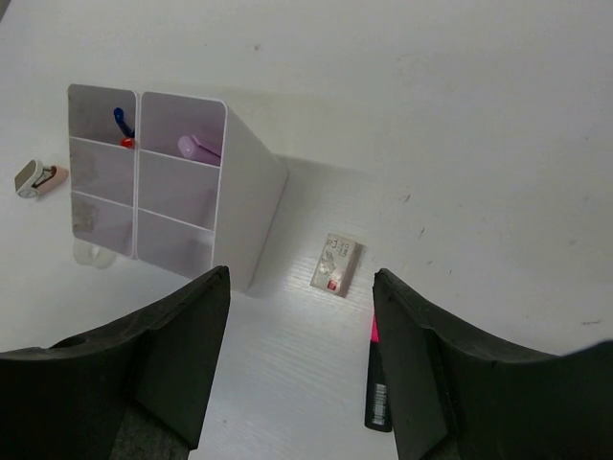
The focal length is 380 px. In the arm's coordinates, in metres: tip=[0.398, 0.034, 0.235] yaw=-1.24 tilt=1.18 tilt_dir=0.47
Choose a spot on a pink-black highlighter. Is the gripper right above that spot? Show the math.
Pink-black highlighter: pixel (377, 417)
Where the gripper would land: (384, 312)
Gap right in the picture: about -0.008 m
Gap up in the picture: about -0.088 m
Picture right, in the arm's axes = (cos(yaw), sin(yaw)) = (cos(-1.24), sin(-1.24)) = (0.325, -0.946)
Picture up, in the arm's axes = (-sin(yaw), cos(yaw)) = (0.946, 0.325)
Move = gap right * picture right + gap up * picture up = -0.008 * (0.325, -0.946) + (-0.088) * (0.946, 0.325) = (-0.086, -0.021) m
New position = tip + move = (0.398, 0.034) + (-0.086, -0.021) = (0.312, 0.013) m
Length of the move = sqrt((-0.086)^2 + (-0.021)^2) = 0.089 m
Lined up (within 0.02 m)? 0.089 >= 0.02, so no
